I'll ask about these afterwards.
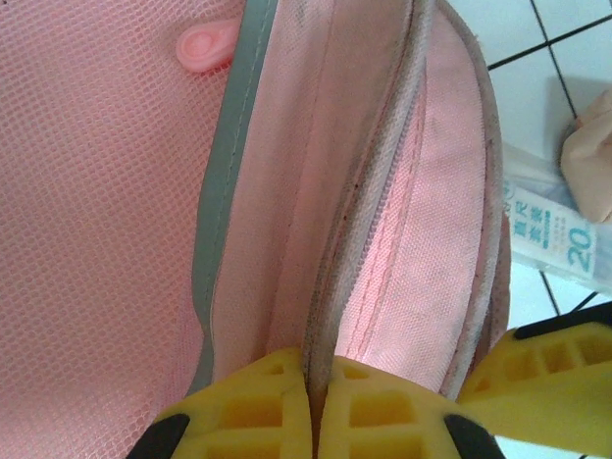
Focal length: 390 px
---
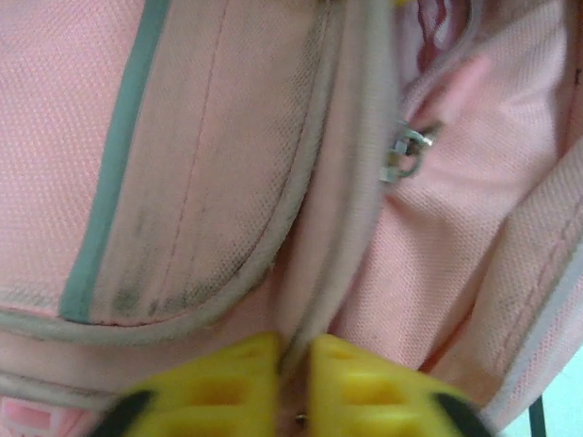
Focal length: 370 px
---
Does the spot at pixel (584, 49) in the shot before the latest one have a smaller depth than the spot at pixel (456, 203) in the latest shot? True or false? False
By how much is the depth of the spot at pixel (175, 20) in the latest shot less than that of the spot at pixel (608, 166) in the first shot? 181 mm
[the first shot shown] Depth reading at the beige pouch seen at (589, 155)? 289 mm
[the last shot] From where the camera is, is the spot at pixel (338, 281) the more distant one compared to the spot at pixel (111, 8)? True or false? False
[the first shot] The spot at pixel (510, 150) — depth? 291 mm
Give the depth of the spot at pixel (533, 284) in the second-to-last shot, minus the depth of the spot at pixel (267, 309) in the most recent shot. 194 mm
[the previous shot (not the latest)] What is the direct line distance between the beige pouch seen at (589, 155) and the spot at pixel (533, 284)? 104 mm
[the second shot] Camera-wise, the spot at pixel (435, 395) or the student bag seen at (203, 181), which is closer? The spot at pixel (435, 395)
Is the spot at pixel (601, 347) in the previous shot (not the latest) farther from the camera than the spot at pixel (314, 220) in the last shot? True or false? True
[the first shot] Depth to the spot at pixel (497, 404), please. 130 mm
